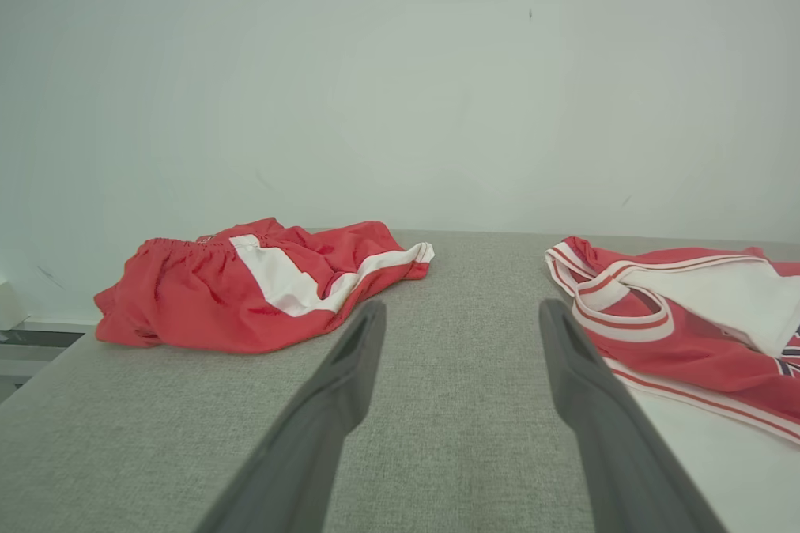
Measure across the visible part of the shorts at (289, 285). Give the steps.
Real size: about 19.8 cm
Edge pixels: (113, 285), (391, 285)
Size in pixels = 391 - 113 = 278 px
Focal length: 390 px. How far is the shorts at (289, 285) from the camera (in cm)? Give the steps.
Depth = focal length * real size / size in pixels = 390 * 19.8 / 278 = 27.8 cm
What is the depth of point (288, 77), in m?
0.514
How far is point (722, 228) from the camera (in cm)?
61.5
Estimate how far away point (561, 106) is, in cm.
53.2
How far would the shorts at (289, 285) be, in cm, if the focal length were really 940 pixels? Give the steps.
Depth = focal length * real size / size in pixels = 940 * 19.8 / 278 = 66.9 cm
